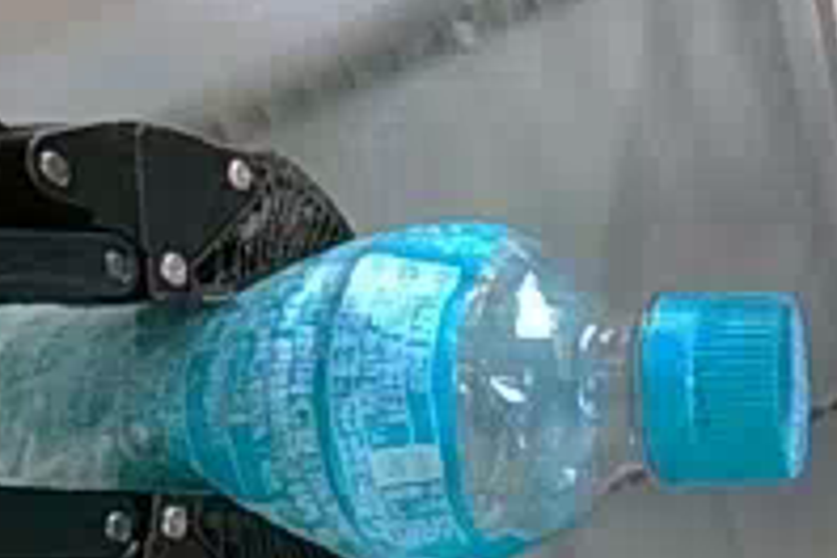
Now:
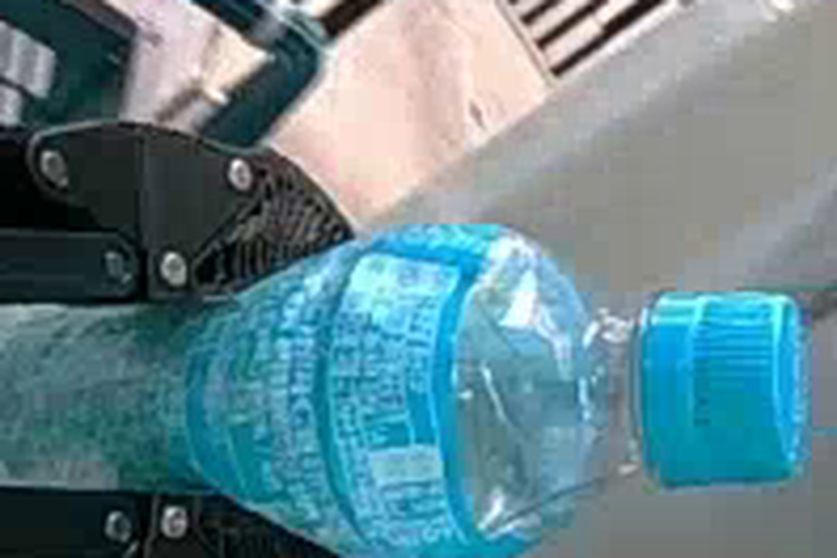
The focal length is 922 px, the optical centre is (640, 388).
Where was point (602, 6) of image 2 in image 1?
out of view
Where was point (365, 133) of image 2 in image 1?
out of view
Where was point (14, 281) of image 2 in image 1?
on the gripper
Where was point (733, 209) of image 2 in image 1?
out of view
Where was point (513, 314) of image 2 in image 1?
moved
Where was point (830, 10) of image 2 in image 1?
out of view
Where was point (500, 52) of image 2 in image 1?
out of view
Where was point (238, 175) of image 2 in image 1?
on the gripper
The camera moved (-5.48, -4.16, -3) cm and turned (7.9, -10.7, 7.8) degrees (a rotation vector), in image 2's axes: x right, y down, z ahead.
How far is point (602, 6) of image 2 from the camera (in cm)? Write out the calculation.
In image 1: out of view, so can't triangulate
Depth by eye ≈ 342.9 cm
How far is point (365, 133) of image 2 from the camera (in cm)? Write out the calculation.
In image 1: out of view, so can't triangulate
Depth by eye ≈ 144.3 cm
